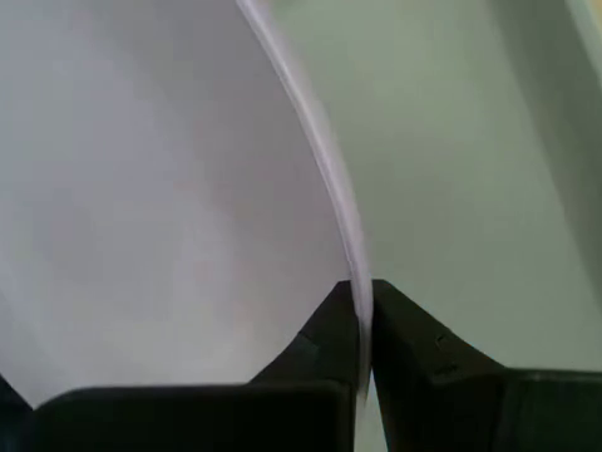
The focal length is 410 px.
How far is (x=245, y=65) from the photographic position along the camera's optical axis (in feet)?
0.329

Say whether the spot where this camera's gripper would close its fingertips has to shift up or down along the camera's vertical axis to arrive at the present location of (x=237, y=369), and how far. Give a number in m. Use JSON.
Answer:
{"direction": "down", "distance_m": 0.032}

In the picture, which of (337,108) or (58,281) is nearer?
(58,281)

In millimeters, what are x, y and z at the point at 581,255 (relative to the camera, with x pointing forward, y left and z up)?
(194, -139, -15)

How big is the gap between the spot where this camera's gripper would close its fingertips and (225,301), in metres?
0.055

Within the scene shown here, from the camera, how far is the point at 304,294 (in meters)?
0.121

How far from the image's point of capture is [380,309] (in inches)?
3.28

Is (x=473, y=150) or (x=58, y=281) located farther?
(x=473, y=150)

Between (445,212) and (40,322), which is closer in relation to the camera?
(40,322)

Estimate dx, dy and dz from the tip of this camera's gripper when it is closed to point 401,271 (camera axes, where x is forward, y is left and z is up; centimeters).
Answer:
(13.2, -4.4, -0.8)

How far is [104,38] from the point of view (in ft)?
0.391

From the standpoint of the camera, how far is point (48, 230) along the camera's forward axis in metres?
0.162

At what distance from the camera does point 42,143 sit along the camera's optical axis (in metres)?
0.146

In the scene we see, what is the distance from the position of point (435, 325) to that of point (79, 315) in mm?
153

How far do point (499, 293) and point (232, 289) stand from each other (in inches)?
5.88

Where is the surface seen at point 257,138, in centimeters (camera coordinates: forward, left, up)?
(10.8, 1.1, 2.3)

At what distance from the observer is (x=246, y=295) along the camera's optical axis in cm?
13.6

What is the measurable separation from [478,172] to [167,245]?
168 millimetres

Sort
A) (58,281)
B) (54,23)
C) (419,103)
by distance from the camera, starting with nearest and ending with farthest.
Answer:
1. (54,23)
2. (58,281)
3. (419,103)

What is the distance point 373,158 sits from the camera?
0.254 meters

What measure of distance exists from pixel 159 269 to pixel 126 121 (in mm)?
53

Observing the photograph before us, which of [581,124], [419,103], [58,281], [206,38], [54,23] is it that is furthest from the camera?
[419,103]

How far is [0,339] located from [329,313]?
6.72 inches

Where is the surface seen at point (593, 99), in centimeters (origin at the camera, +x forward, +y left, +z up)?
(19.5, -14.6, 6.3)

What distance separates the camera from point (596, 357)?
0.188 meters

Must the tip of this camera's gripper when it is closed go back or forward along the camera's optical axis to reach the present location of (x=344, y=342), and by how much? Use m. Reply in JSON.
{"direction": "back", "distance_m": 0.040}

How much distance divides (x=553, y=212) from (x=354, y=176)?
0.375ft
